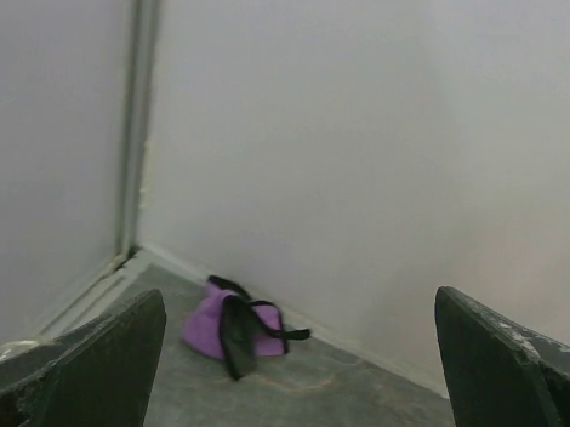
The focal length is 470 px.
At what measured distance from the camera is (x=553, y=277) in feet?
1.898

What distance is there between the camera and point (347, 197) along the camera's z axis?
0.636 m

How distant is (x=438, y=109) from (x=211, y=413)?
1.524 feet

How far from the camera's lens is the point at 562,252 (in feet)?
1.844

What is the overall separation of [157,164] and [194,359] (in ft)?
0.980

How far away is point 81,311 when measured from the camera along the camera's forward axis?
68.7 cm

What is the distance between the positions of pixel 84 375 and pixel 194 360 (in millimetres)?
591

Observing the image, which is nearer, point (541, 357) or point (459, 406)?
point (541, 357)

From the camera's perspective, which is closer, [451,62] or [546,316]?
[451,62]

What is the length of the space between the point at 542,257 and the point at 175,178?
20.75 inches

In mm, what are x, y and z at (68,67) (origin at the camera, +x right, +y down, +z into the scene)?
(-240, -162, 543)

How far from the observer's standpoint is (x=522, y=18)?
0.476 m

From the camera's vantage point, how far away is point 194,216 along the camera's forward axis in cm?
75.4

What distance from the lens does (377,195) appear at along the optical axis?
0.619 meters

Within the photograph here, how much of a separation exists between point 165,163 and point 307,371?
37.8 cm

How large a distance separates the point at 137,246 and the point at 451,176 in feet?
1.749

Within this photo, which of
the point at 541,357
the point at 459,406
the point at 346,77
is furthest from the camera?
the point at 346,77

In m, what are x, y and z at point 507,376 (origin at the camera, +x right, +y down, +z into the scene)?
(0.045, 0.033, 0.093)

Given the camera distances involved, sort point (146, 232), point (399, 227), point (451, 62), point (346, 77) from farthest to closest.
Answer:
1. point (146, 232)
2. point (399, 227)
3. point (346, 77)
4. point (451, 62)

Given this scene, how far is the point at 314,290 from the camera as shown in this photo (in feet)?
2.376

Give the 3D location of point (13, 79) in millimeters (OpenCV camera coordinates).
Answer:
(-265, -131, 478)

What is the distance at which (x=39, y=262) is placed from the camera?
2.091 feet

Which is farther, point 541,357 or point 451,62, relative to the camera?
point 451,62
